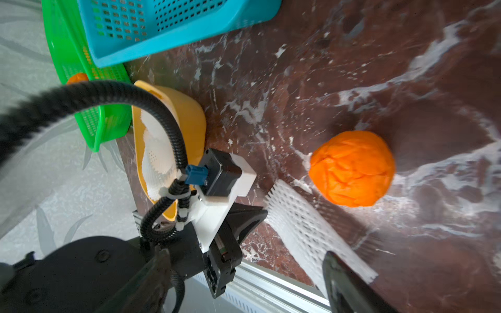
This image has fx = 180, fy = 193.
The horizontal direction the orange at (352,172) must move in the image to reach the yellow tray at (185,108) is left.
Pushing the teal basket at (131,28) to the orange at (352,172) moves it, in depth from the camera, closer
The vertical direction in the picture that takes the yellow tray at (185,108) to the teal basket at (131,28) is up.
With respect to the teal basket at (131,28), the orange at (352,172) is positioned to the right in the frame.
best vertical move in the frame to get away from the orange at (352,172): down
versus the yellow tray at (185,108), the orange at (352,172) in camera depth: closer
